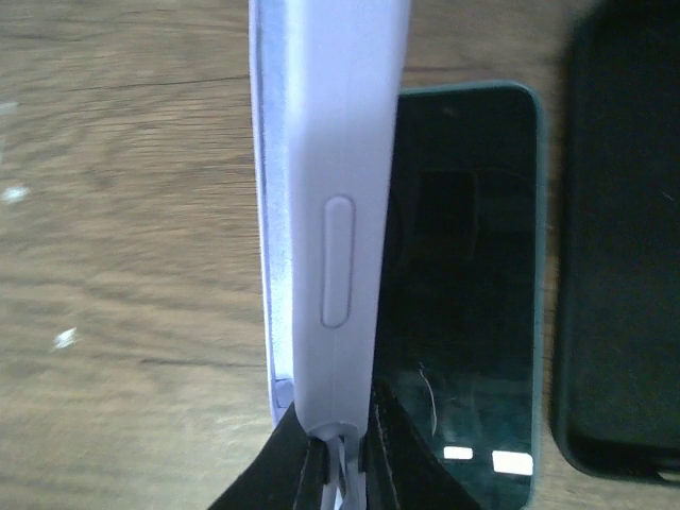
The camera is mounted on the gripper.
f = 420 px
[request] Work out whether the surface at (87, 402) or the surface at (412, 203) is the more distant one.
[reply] the surface at (87, 402)
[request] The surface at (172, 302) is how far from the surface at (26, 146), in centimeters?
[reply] approx. 9.4 cm
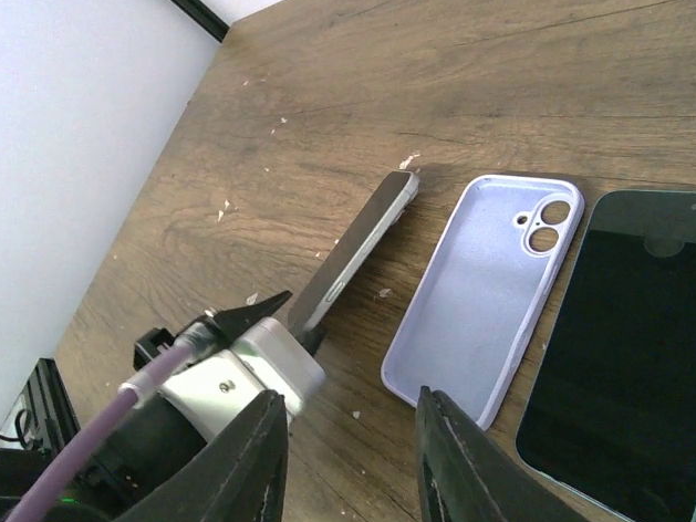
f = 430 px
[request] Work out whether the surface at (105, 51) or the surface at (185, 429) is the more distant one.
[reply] the surface at (105, 51)
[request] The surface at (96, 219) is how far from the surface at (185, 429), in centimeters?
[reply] approx. 73.8 cm
